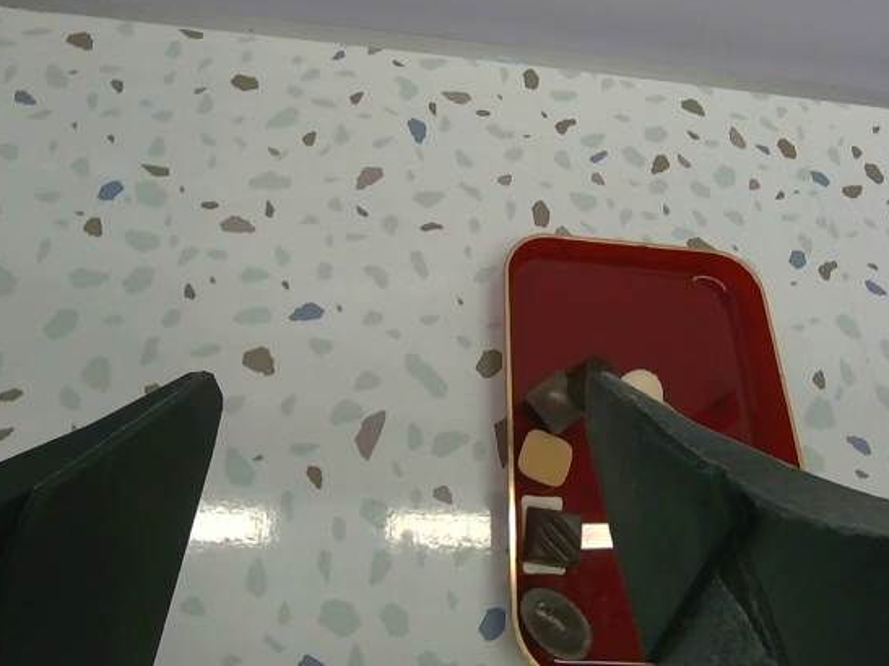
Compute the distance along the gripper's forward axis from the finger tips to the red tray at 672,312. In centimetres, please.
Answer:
About 17.2 cm.
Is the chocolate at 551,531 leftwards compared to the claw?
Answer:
no
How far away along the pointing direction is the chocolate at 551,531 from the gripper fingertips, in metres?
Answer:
0.033 m from the fingertips.
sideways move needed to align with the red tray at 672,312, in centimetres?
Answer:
Just about 16.1 cm to the right.
